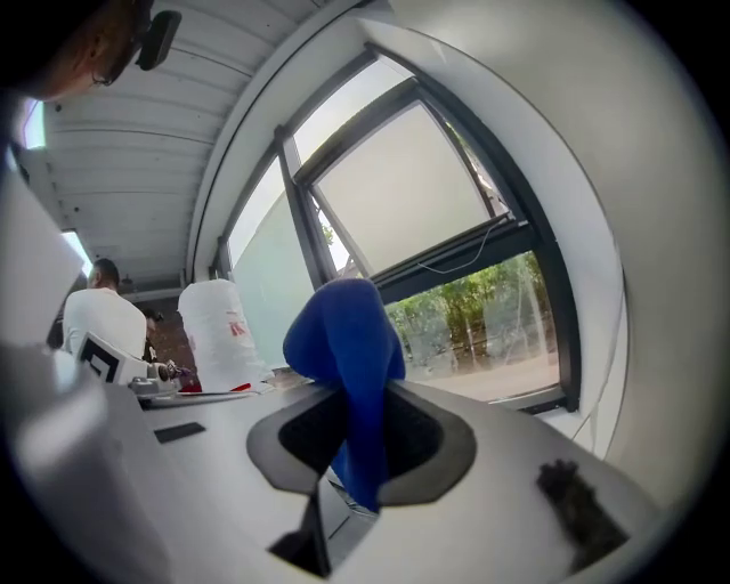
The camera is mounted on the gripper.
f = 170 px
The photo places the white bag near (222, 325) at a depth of 55.2 centimeters.
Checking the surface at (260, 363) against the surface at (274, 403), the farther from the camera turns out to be the surface at (260, 363).
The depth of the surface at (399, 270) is 64.5 centimeters.
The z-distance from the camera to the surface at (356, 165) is 83.3 centimeters.
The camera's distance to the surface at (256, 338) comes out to 171.0 centimeters.
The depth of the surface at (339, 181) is 90.8 centimeters.
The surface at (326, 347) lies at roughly 10.2 centimeters from the camera.
